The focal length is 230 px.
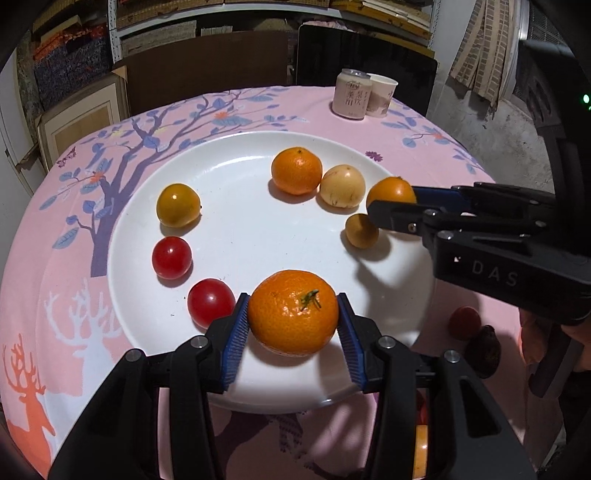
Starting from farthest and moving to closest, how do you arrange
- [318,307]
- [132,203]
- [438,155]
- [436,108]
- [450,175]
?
[436,108], [438,155], [450,175], [132,203], [318,307]

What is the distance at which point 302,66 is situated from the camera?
88.3 centimetres

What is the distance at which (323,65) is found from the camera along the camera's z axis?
89.6 centimetres

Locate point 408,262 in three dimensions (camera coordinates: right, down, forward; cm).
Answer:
(9.2, 1.5, 16.3)

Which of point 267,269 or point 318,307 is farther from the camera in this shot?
point 267,269

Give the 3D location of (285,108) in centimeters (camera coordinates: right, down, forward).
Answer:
(-1.2, -24.7, 36.2)

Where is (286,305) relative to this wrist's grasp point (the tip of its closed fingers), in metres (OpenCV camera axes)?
(-0.002, -0.007, -0.031)

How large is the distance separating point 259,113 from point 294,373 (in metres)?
0.377

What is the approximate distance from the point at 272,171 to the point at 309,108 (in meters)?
0.259

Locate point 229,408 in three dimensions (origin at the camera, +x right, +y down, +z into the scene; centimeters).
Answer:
(-3.1, 8.1, 8.7)

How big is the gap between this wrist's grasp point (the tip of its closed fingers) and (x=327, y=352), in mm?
41

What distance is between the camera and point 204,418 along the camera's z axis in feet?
0.137

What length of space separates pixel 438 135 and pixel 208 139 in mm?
445

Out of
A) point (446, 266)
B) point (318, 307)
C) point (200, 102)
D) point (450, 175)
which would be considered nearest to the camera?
point (446, 266)

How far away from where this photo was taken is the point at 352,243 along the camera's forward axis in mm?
176

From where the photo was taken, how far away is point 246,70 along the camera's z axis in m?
0.892

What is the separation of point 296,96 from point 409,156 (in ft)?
0.868

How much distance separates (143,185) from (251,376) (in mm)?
184

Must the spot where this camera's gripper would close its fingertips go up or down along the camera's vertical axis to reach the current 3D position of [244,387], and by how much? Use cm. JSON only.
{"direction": "down", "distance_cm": 4.4}

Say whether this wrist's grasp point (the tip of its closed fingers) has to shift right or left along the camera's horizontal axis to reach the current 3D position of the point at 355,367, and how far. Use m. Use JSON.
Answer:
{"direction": "right", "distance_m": 0.023}

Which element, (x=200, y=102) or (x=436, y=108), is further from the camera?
(x=436, y=108)

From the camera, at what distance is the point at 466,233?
0.234ft

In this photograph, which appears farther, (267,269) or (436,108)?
(436,108)

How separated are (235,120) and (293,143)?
15.1 cm

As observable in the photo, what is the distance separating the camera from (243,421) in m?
0.108

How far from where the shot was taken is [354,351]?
7.3 cm

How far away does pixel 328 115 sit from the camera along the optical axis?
0.363 metres
